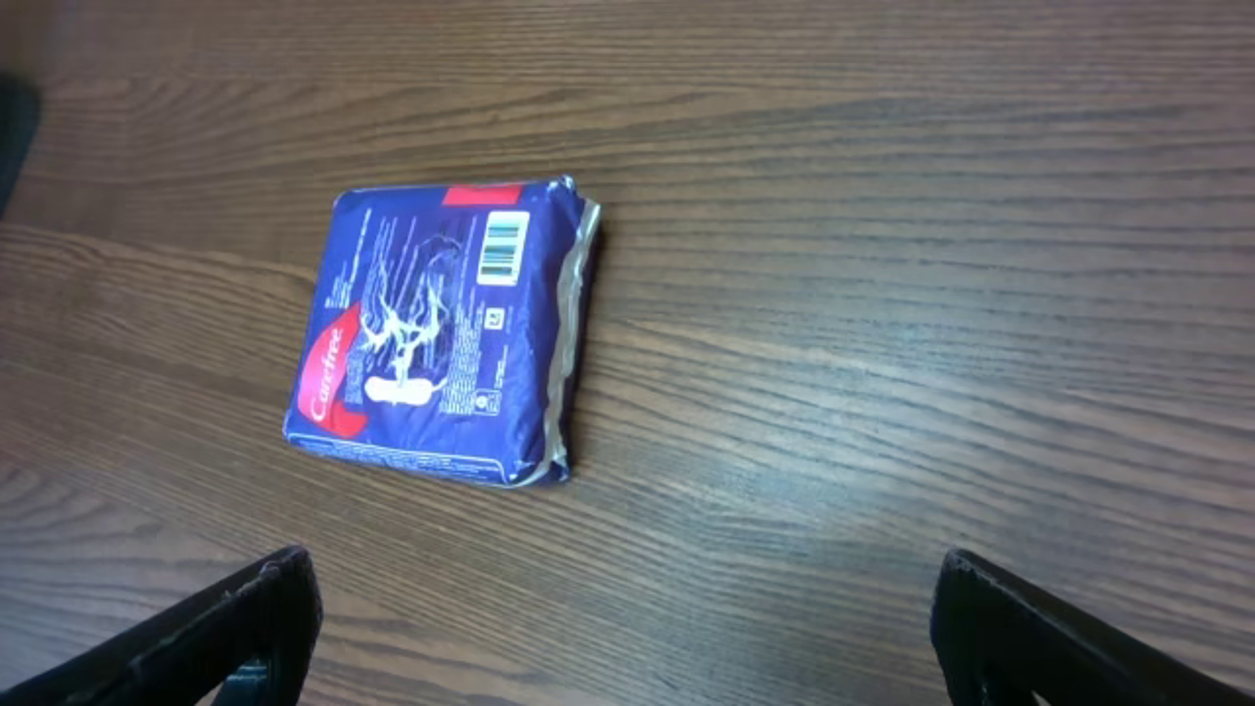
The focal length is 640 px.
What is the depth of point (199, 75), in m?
0.447
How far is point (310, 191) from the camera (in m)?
0.387
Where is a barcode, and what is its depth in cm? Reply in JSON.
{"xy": [506, 222], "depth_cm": 26.7}
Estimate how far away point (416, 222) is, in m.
0.283
